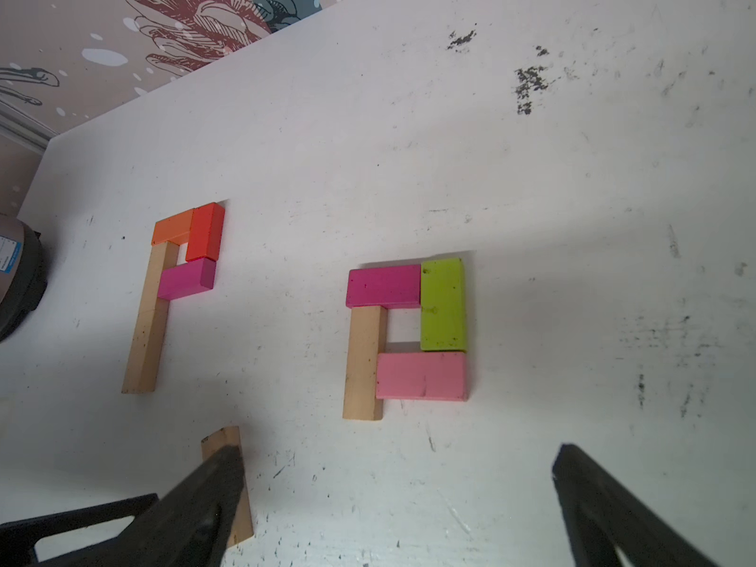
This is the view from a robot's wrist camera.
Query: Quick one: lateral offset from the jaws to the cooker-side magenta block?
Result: 8.5 inches to the left.
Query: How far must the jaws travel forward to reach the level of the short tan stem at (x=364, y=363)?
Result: 4.6 inches.
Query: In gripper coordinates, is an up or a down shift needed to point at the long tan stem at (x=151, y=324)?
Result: Down.
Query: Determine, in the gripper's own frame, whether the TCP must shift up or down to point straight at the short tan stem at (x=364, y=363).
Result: Down.
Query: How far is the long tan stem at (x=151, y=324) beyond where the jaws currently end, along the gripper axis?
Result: 8.0 inches.
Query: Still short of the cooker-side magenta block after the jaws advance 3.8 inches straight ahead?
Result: Yes.
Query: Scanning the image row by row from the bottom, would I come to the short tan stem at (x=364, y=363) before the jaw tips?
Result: No.
